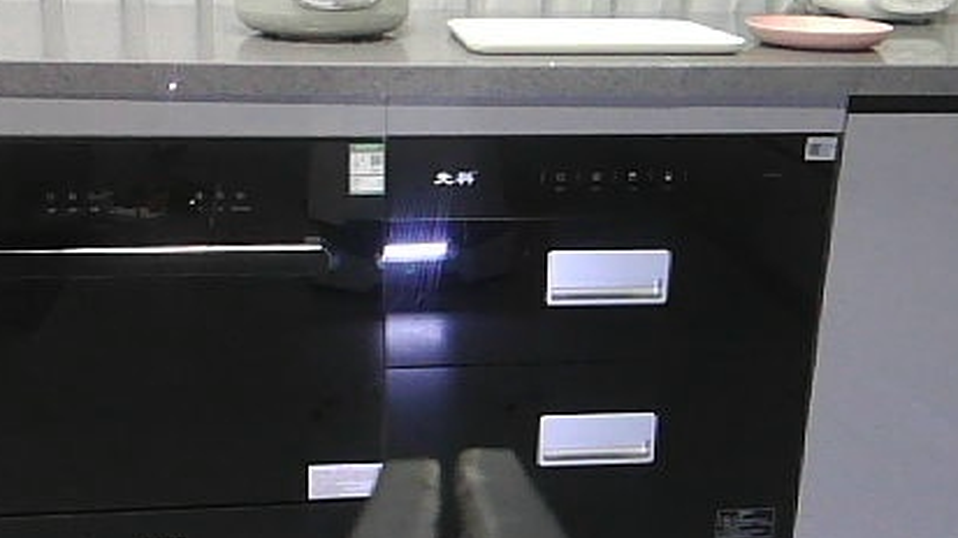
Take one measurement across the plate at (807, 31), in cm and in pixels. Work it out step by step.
Physical size ≈ 17.8 cm
Edges: (749, 29), (886, 36)
Apparent size = √((886 − 749)² + (36 − 29)²) = 137 px
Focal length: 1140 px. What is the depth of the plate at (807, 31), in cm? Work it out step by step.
Distance = focal length × physical size ÷ apparent size = 1140 × 17.8 ÷ 137 = 148.1 cm
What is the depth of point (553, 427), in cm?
155.3
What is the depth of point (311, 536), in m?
1.56
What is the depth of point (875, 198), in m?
1.49
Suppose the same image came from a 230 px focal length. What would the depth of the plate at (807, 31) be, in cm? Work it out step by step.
Distance = focal length × physical size ÷ apparent size = 230 × 17.8 ÷ 137 = 29.9 cm
